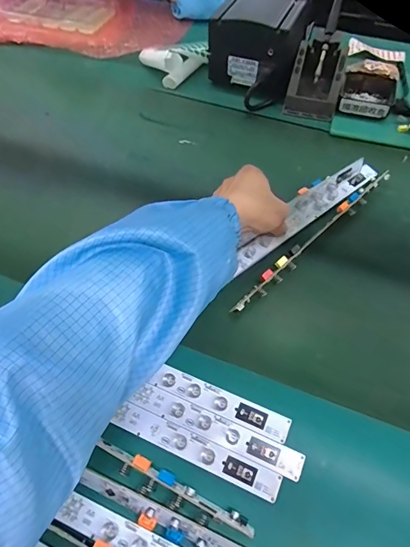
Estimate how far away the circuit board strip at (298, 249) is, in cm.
45.2
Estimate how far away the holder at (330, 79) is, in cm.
59.7
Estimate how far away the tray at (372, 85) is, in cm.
59.7
